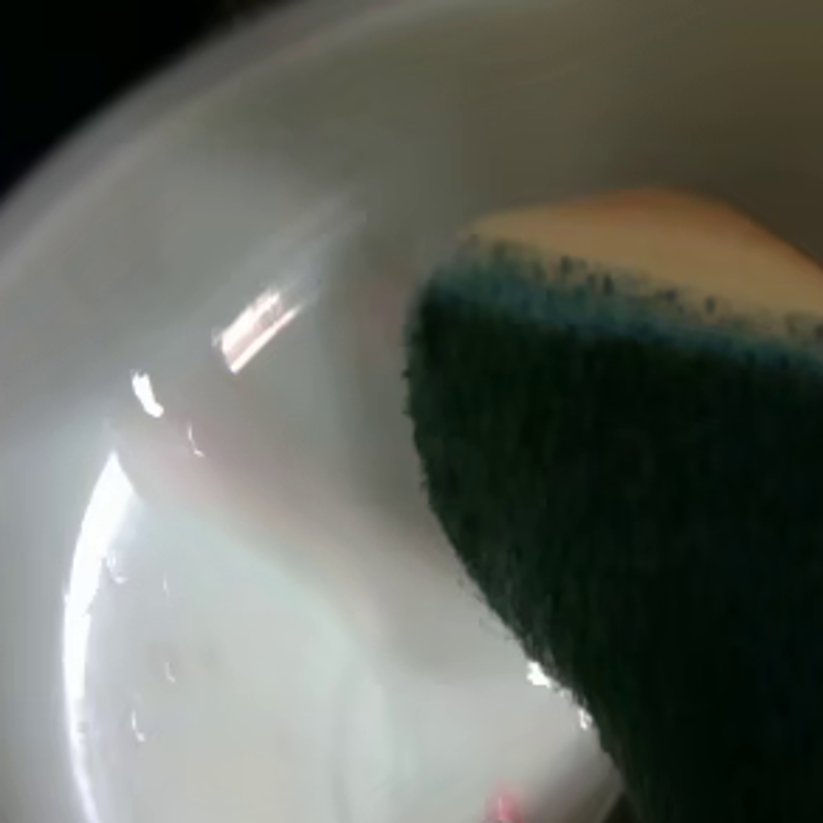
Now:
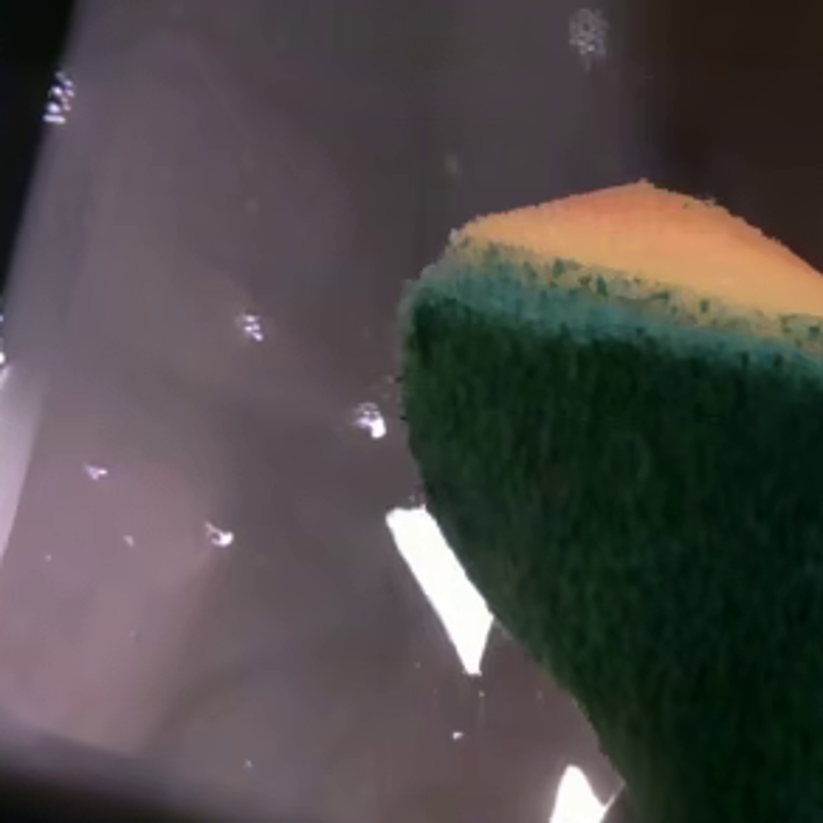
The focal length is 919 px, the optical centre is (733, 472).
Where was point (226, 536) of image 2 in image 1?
out of view
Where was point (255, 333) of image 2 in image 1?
out of view
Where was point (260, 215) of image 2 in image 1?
out of view
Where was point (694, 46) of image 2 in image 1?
out of view
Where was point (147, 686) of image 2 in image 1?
out of view
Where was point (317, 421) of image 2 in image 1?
out of view
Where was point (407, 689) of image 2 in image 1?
out of view
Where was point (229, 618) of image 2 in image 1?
out of view
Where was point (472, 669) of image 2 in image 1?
out of view
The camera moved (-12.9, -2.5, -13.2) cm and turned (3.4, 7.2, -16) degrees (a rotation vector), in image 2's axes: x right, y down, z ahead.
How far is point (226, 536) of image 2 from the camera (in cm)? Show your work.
In image 1: out of view, so can't triangulate
Estimated depth: about 20.7 cm
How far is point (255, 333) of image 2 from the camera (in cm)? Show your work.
In image 1: out of view, so can't triangulate
Estimated depth: about 19.4 cm
